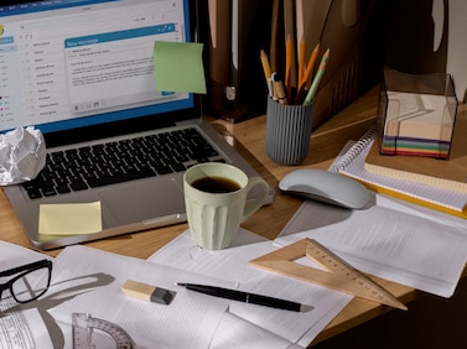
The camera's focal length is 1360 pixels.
the pen @ column 243, row 296 aperture needed = 0.01 m
the laptop keyboard @ column 122, row 162 real-world length = 0.25 m
length estimate for the pen @ column 243, row 296 = 0.14 m
closer to viewer the laptop @ column 98, row 99 vs the pen @ column 243, row 296 = the pen
distance the laptop keyboard @ column 122, row 162 to the pen @ column 243, row 296 = 0.31 m
